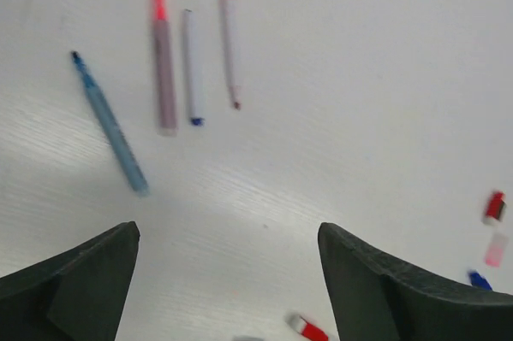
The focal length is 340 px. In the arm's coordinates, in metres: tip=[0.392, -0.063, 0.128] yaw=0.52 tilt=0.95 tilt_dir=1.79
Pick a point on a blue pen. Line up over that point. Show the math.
Blue pen: at (131, 169)
Where the gripper would land: (177, 213)
Error right in the picture ≈ -0.034 m
Error up in the picture ≈ 0.032 m
Picture right, in the arm's axes = (cos(yaw), sin(yaw)) = (cos(0.52), sin(0.52)) = (0.868, 0.497)
Picture up, in the arm's axes = (-sin(yaw), cos(yaw)) = (-0.497, 0.868)
Move = error right * picture right + error up * picture up = -0.034 * (0.868, 0.497) + 0.032 * (-0.497, 0.868) = (-0.045, 0.011) m
Goal = tip + move = (0.392, -0.063) + (-0.045, 0.011) = (0.347, -0.052) m
Distance to move = sqrt((-0.045)^2 + 0.011^2) = 0.046 m
Already lined up (within 0.02 m)? 0.046 >= 0.02, so no
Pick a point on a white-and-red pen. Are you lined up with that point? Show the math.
White-and-red pen: at (232, 35)
Where the gripper would land: (177, 213)
Error right in the picture ≈ 0.042 m
Error up in the picture ≈ 0.137 m
Picture right, in the arm's axes = (cos(yaw), sin(yaw)) = (cos(0.52), sin(0.52)) = (0.868, 0.497)
Picture up, in the arm's axes = (-sin(yaw), cos(yaw)) = (-0.497, 0.868)
Move = error right * picture right + error up * picture up = 0.042 * (0.868, 0.497) + 0.137 * (-0.497, 0.868) = (-0.032, 0.140) m
Goal = tip + move = (0.392, -0.063) + (-0.032, 0.140) = (0.360, 0.077) m
Distance to move = sqrt((-0.032)^2 + 0.140^2) = 0.144 m
Lined up (within 0.02 m)? 0.144 >= 0.02, so no
